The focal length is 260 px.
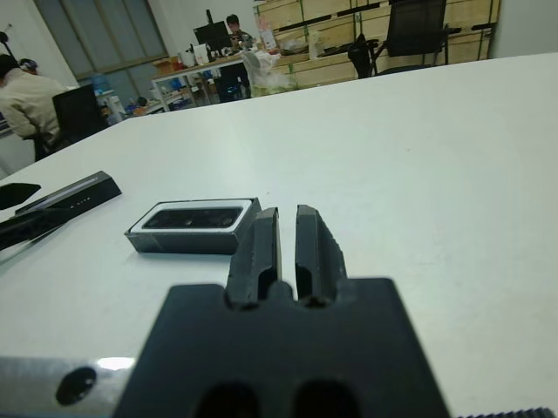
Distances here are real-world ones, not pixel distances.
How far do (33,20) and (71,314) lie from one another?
432.4cm

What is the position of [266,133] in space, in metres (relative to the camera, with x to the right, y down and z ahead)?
(-0.036, -0.148, 0.425)

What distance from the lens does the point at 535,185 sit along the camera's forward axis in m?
0.186

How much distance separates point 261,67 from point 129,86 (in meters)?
2.716

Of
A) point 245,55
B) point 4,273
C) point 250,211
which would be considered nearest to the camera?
point 250,211

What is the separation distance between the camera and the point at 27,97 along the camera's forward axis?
154.3cm

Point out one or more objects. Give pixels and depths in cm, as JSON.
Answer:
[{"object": "person", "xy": [25, 100], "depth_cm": 153.9}]

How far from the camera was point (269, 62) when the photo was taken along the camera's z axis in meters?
2.397

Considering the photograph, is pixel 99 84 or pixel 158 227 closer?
pixel 158 227

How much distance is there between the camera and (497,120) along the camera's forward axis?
11.14 inches

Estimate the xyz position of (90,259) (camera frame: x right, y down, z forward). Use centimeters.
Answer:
(-17.7, 3.3, 23.0)

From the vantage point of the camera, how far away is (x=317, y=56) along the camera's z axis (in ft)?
7.836

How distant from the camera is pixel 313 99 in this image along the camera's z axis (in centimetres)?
53.6

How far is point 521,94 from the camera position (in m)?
0.329

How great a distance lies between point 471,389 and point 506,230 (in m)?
0.107

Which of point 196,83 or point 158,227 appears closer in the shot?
point 158,227

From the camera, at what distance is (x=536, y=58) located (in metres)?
0.442

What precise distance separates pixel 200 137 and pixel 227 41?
3.460 m
